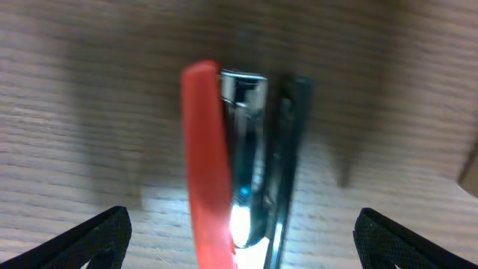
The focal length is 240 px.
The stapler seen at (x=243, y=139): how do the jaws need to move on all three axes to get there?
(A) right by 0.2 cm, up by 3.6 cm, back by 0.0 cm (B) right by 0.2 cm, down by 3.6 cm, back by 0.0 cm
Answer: (A)
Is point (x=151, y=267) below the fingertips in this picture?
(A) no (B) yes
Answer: (B)
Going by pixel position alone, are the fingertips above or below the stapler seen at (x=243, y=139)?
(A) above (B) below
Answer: (B)
